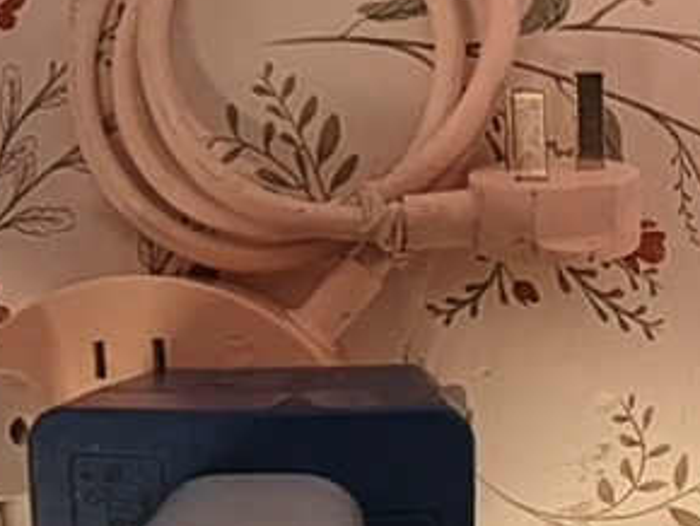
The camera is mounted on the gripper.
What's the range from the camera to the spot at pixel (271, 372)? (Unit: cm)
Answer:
I'd estimate 15 cm.
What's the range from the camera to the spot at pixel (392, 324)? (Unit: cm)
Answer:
I'd estimate 19 cm.
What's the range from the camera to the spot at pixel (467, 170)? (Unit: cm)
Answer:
I'd estimate 19 cm.
